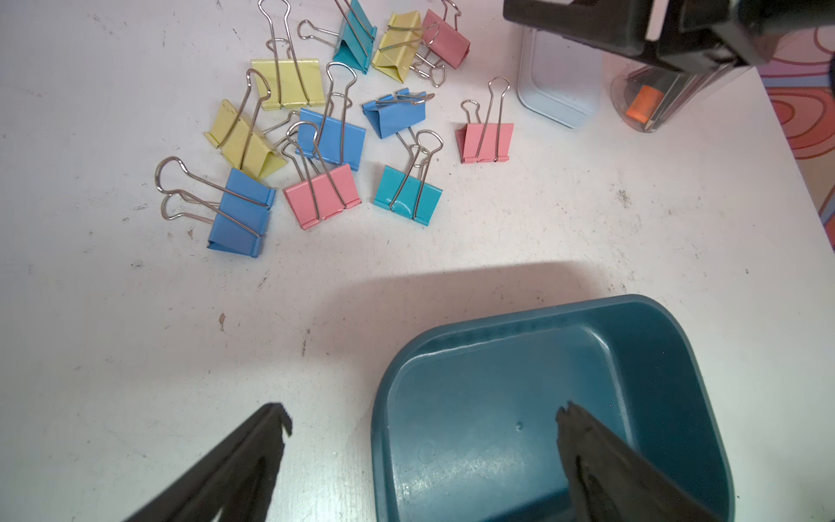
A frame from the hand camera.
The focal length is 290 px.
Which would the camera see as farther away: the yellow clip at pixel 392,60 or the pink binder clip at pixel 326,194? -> The yellow clip, by depth.
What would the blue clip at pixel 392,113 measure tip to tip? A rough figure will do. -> Estimated 6 centimetres.
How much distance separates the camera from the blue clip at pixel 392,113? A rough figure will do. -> The blue clip at pixel 392,113 sits about 25 centimetres away.
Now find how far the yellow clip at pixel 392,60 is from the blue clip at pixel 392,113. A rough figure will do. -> Close to 5 centimetres.
